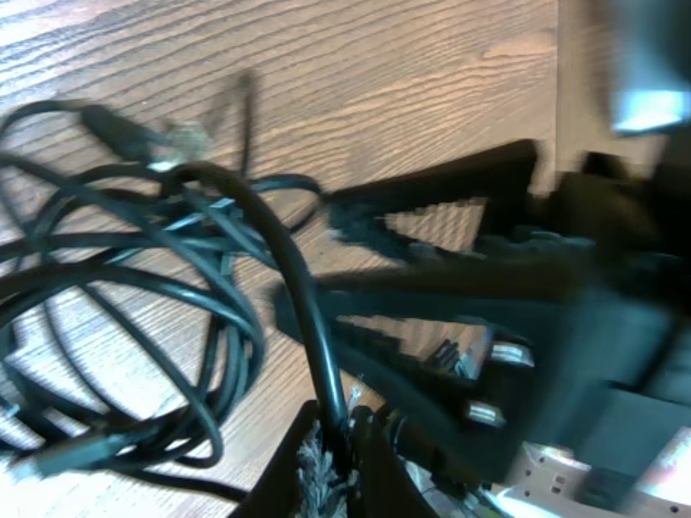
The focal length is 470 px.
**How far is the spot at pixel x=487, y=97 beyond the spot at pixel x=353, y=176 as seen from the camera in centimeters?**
16.5 cm.

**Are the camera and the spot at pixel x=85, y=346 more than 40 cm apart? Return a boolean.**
False

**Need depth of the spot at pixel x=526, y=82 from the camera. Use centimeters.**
71.7 cm.

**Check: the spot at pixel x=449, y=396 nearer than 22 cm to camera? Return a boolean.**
True

